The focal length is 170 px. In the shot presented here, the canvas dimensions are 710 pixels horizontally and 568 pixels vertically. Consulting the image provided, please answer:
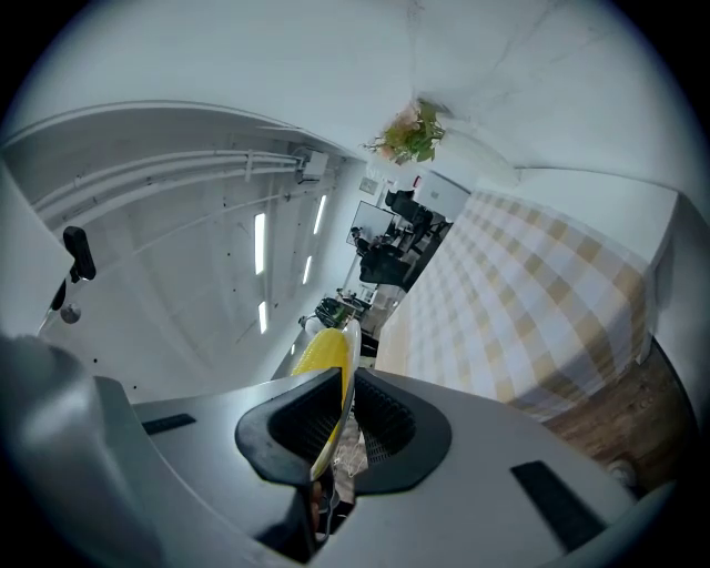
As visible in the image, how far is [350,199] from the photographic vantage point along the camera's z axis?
4.287 m

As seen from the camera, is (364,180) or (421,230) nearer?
(421,230)

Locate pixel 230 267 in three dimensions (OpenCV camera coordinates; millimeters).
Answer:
(-2294, -308, 2726)

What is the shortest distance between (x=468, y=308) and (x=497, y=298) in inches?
3.07

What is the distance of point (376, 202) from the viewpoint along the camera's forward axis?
417.9 centimetres

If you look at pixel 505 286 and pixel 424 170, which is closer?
pixel 505 286

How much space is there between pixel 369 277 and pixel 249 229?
2.560 meters

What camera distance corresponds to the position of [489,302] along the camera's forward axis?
26.3cm

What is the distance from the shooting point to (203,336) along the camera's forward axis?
8.438 feet

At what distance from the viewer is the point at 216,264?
2401mm

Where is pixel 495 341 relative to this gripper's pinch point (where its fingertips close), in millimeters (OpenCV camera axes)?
(239, 40, 108)

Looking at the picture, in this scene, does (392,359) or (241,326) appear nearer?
(392,359)

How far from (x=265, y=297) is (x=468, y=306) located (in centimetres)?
465.6

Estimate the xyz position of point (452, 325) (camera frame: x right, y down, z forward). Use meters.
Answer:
(0.233, 0.097, 0.351)

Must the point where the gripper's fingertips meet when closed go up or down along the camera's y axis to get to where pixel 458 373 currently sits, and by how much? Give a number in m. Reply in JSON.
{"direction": "down", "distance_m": 0.115}

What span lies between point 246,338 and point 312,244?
10.682 ft

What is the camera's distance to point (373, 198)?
4158mm

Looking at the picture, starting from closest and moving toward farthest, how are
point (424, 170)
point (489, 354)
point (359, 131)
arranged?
point (489, 354)
point (359, 131)
point (424, 170)

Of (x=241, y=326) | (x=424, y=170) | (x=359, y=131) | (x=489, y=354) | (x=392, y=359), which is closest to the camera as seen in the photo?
(x=489, y=354)

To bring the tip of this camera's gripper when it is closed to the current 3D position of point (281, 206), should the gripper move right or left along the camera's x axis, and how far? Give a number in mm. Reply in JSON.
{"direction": "left", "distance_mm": 1503}

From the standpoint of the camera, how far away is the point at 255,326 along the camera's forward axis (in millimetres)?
4181

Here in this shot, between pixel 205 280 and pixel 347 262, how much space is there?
3.417m

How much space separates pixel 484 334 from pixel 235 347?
493.1cm

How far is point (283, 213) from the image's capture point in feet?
11.101

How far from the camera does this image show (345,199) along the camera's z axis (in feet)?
14.145

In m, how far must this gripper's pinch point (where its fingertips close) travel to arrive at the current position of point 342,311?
2.008

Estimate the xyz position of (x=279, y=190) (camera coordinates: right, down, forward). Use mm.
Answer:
(-1448, -1860, 2893)
